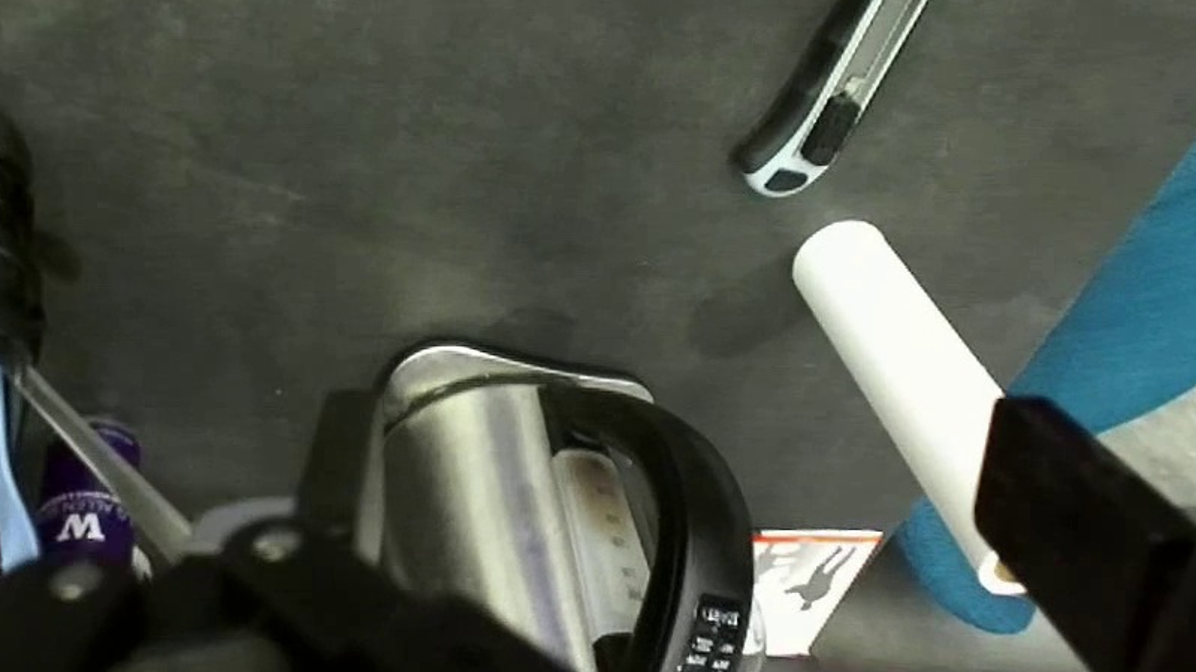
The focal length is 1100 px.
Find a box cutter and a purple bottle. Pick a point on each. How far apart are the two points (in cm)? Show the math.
Box cutter: pixel (861, 39), depth ≈ 50.4 cm
Purple bottle: pixel (85, 521), depth ≈ 54.9 cm
Difference across the image ≈ 43.8 cm
Depth difference = 54.9 − 50.4 = 4.5 cm
Straight-line distance = √(difference across the image² + depth difference²) = √(43.8² + 4.5²) = 44.0 cm
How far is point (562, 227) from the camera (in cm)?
55.6
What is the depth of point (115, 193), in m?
0.497
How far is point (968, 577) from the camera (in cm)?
98.5
